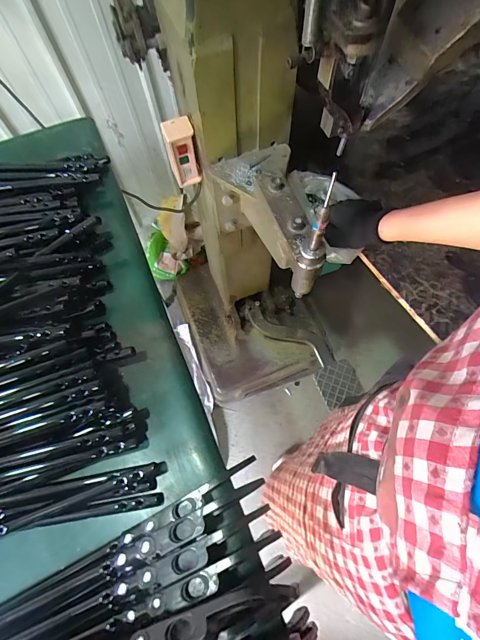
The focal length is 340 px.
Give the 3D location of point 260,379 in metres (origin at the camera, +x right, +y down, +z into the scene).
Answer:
(0.074, 0.212, 1.215)

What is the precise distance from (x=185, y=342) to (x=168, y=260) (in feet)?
1.148

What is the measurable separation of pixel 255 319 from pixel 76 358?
75.9 centimetres

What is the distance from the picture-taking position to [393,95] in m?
0.275

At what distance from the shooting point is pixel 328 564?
14.97 inches

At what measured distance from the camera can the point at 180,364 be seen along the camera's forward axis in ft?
1.673

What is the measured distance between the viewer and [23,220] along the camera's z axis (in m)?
0.565

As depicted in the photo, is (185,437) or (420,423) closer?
(420,423)

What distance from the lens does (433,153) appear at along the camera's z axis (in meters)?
0.691

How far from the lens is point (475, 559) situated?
0.132 m

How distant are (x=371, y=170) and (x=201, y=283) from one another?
2.335ft

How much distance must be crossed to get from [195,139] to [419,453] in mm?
568

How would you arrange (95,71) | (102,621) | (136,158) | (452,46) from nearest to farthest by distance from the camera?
(452,46)
(102,621)
(95,71)
(136,158)

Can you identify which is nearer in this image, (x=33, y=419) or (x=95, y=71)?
(x=33, y=419)

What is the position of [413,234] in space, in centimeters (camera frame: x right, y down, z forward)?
(23.6, -11.6, 46.7)

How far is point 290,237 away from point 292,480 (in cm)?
39.9

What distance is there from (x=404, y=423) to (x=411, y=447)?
20 millimetres

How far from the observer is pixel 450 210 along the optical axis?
0.421 meters

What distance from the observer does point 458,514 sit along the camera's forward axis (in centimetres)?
14.4

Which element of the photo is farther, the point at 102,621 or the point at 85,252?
the point at 85,252

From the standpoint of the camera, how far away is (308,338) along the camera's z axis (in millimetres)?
1166

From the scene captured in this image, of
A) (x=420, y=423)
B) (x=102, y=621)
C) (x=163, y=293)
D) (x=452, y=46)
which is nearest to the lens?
(x=420, y=423)

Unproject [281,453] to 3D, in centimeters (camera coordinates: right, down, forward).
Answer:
(13.8, 44.3, 113.4)
